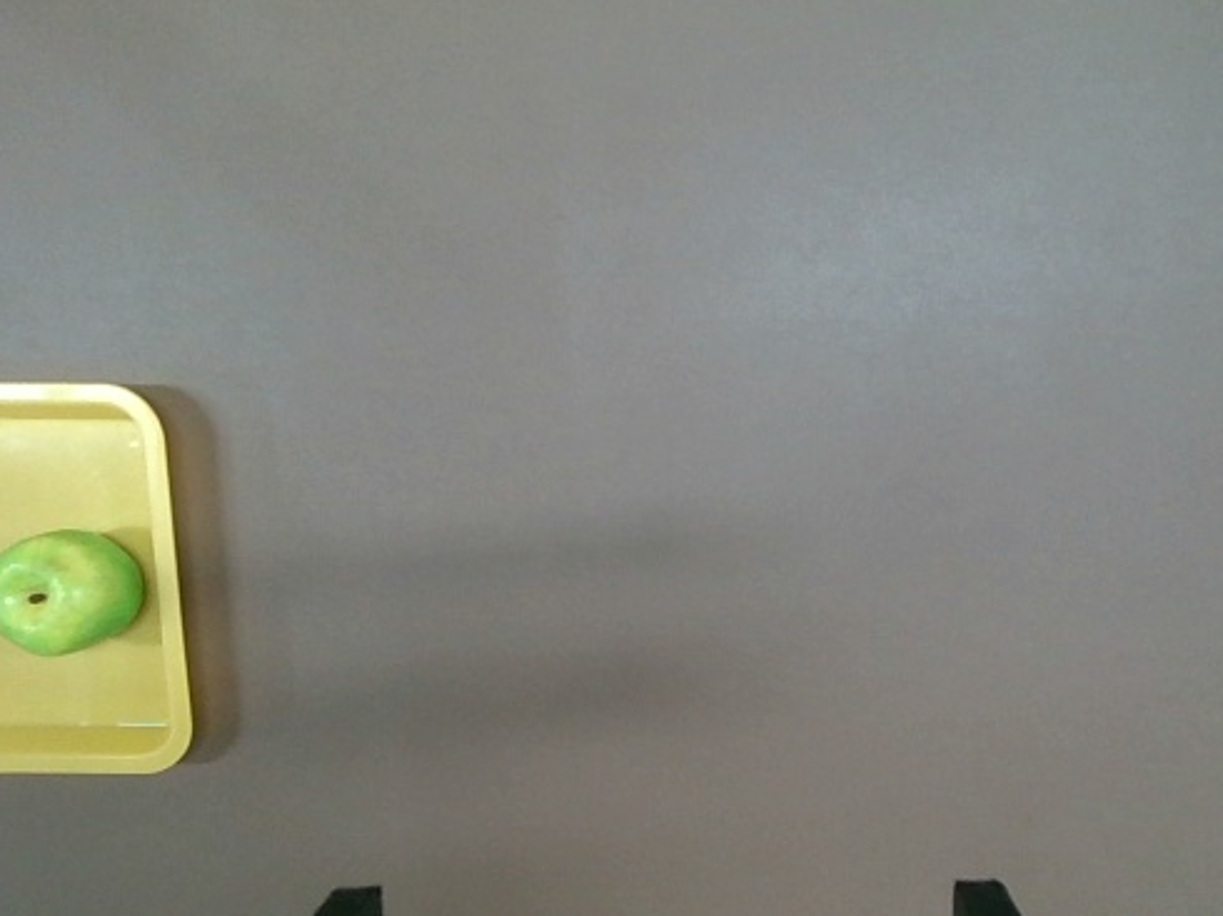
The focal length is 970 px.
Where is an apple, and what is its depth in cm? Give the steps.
Pixel: (66, 590)
Edges: (47, 535), (79, 648)
Size in pixels = √((79 − 47)² + (648 − 535)²) = 117 px
Actual size ≈ 7.3 cm
Depth = focal length × actual size ÷ size in pixels = 970 × 7.3 ÷ 117 = 60.5 cm
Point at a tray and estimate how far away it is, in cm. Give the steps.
Pixel: (26, 458)
Edges: (61, 385), (61, 769)
Size in pixels = 769 − 385 = 384 px
Actual size ≈ 26.0 cm
Depth = focal length × actual size ÷ size in pixels = 970 × 26.0 ÷ 384 = 65.7 cm
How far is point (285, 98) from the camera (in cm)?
60.1
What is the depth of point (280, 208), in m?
0.61
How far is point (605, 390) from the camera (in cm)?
63.2
